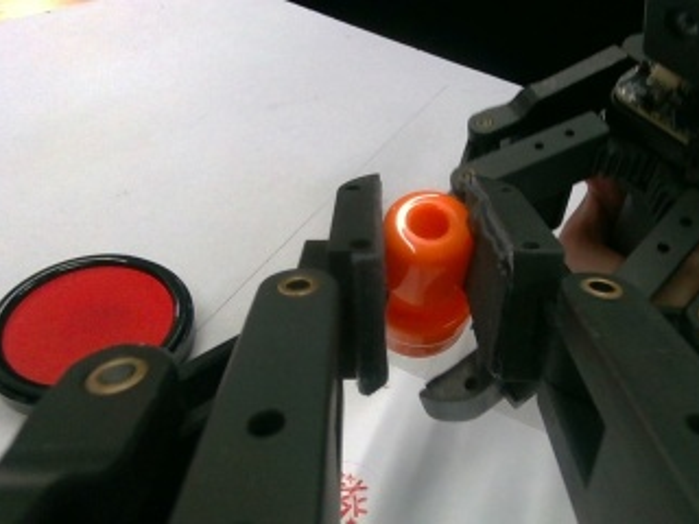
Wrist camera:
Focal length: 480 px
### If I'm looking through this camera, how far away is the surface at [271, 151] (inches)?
roughly 11.8 inches

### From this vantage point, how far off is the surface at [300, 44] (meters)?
roughly 0.422 meters

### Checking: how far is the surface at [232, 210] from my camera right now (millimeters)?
roughly 256 millimeters

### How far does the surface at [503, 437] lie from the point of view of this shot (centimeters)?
roughly 18.2 centimeters

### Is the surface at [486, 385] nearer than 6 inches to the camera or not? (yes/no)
yes

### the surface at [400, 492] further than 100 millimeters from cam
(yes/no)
yes

